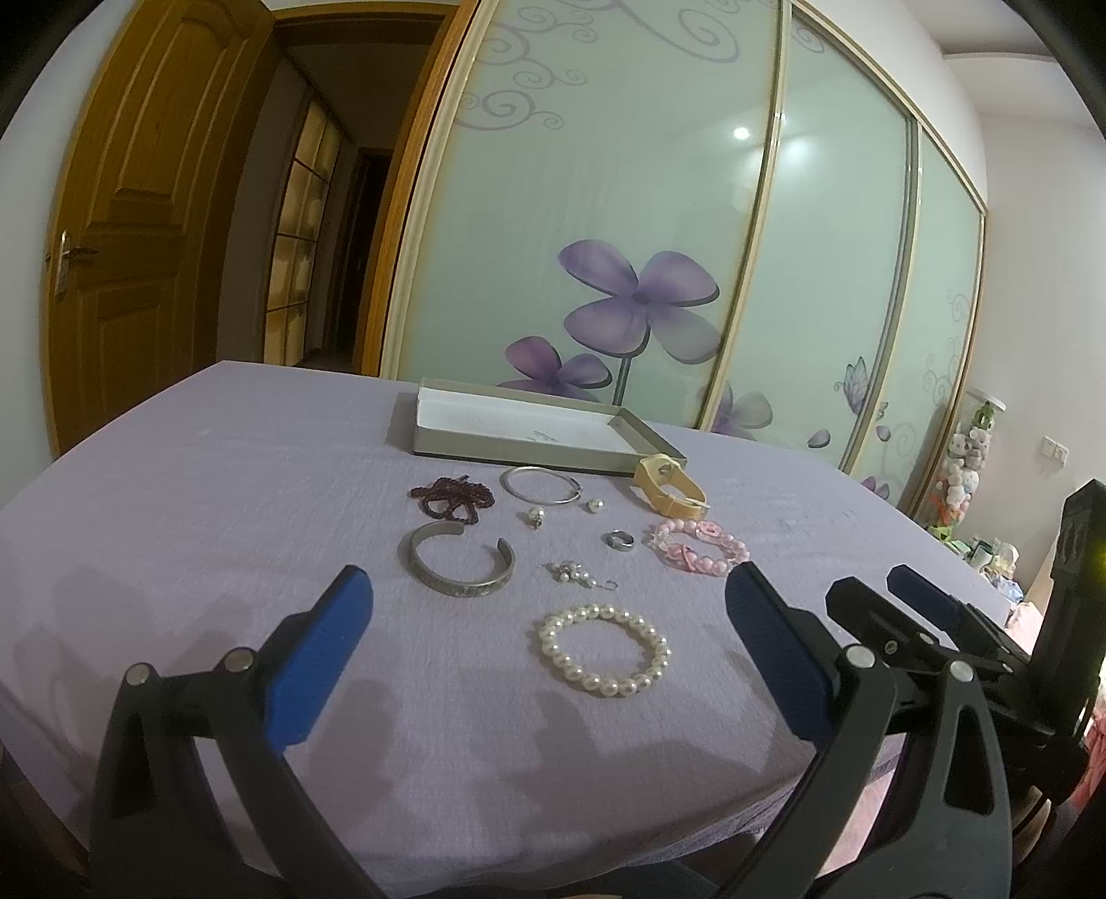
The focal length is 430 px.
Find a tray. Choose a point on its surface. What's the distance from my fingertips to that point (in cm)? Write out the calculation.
Where the fingertips would meet: at (550, 562), depth ≈ 13.1 cm
Tray: at (525, 453), depth ≈ 41.0 cm
Forward = object depth - fingertip depth = 41.0 - 13.1 = 27.9 cm
Right of the fingertips ≈ -2.4 cm
Down from the fingertips ≈ -3.3 cm
Total distance = √(forward² + right² + down²) = √(27.9² + (-2.4)² + (-3.3)²) = 28.2 cm
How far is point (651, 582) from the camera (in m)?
0.284
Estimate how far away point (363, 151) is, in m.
2.823
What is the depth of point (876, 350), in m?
1.234
